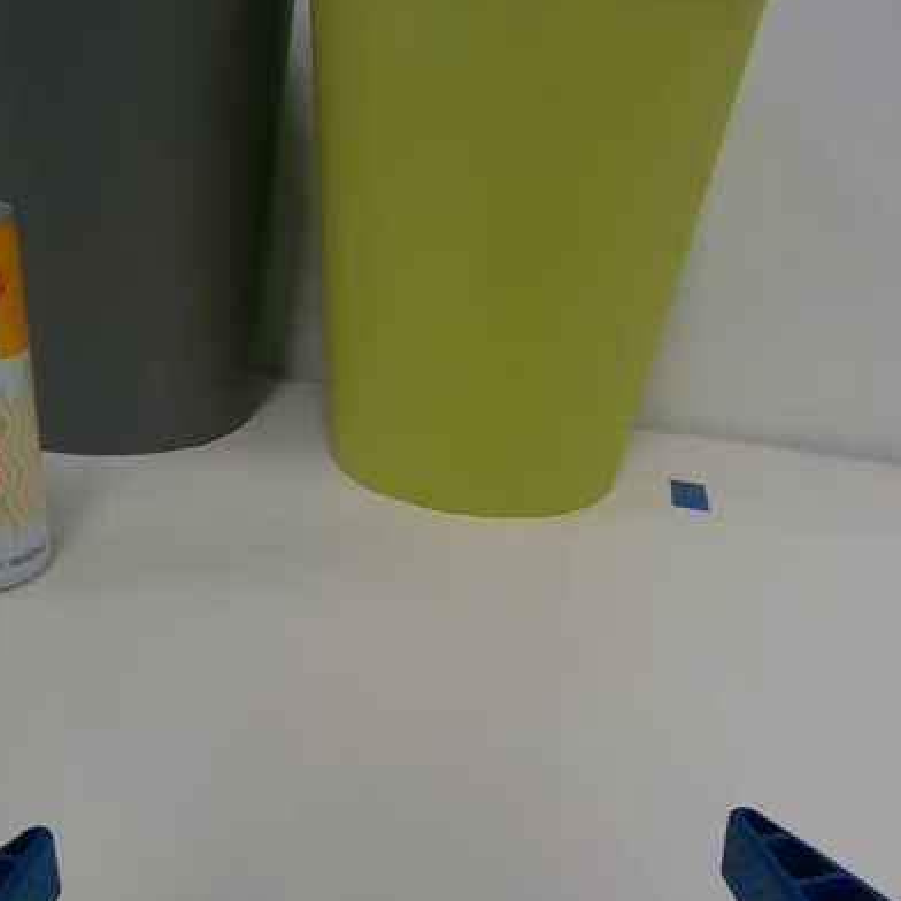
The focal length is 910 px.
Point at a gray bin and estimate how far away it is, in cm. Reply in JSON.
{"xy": [95, 180], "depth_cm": 38.7}
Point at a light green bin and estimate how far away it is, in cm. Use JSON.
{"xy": [516, 217], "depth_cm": 35.9}
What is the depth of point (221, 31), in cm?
37.8
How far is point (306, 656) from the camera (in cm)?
32.1
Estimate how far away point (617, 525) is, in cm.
44.0
